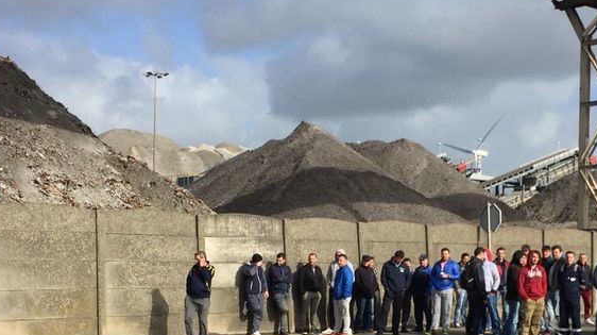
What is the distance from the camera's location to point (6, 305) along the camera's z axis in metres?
16.6

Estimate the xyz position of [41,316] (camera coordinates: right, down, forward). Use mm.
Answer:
(-4218, 2465, 17015)

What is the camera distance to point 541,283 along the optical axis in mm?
16782

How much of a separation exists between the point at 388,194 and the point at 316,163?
16.4ft

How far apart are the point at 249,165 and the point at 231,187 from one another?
287 cm

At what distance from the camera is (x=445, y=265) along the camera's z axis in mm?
20322

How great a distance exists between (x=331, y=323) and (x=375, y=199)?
108 ft

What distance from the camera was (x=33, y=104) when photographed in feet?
120

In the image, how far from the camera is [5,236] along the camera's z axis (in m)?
16.8

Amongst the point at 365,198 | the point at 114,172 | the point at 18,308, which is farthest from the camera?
the point at 365,198

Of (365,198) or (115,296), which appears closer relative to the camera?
(115,296)

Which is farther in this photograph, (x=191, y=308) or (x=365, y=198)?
(x=365, y=198)

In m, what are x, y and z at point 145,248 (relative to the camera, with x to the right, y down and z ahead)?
(-2.78, 1.48, 18.62)

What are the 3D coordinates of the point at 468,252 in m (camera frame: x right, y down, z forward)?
(4.30, 2.14, 25.16)

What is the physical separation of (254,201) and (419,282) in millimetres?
34379

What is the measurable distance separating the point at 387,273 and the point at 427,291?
99 cm

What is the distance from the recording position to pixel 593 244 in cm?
2958

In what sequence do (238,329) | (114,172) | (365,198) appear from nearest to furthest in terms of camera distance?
(238,329) < (114,172) < (365,198)

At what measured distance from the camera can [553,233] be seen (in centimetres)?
2797

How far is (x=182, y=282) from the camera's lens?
19.2 m

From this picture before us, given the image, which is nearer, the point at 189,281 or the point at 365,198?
the point at 189,281

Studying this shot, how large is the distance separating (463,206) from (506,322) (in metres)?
50.4

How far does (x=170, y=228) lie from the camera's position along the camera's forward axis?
19.2 meters
